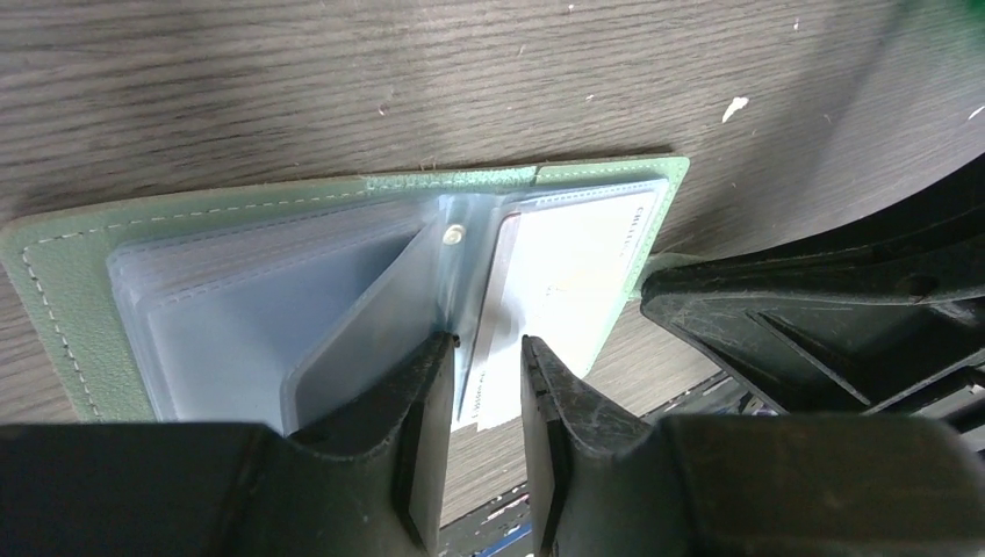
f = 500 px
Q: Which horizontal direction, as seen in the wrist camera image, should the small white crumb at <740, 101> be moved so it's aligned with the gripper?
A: left
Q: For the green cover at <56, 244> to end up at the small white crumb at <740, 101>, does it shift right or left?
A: right
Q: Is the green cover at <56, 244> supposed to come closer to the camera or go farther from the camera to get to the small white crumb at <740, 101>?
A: farther
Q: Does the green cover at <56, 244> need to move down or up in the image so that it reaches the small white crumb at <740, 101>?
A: up
